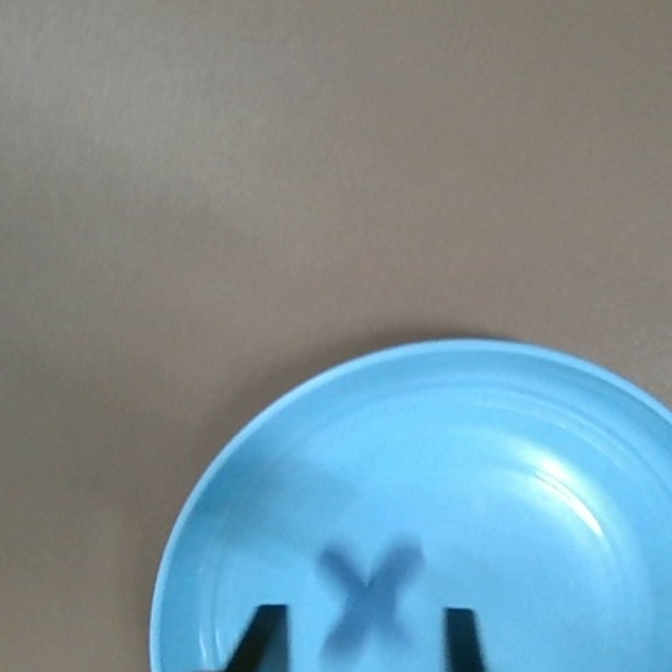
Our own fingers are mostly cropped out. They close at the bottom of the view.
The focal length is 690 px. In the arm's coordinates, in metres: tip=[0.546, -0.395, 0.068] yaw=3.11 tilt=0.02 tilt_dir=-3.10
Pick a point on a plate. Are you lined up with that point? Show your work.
Plate: pixel (632, 508)
Going straight down, the gripper lands at: (373, 573)
Offset right in the image ≈ 0.087 m
Offset up in the image ≈ 0.021 m
Image right, in the arm's axes = (cos(yaw), sin(yaw)) = (cos(3.11), sin(3.11)) = (-1.000, 0.032)
Image up, in the arm's axes = (-sin(yaw), cos(yaw)) = (-0.032, -1.000)
Move = offset right × image right + offset up × image up = 0.087 × (-1.000, 0.032) + 0.021 × (-0.032, -1.000) = (-0.088, -0.018) m
Target = tip + move = (0.546, -0.395) + (-0.088, -0.018) = (0.458, -0.413) m
Distance to move = √((-0.088)² + (-0.018)²) = 0.090 m
Lined up (within 0.02 m)? 0.090 ≥ 0.02, so no
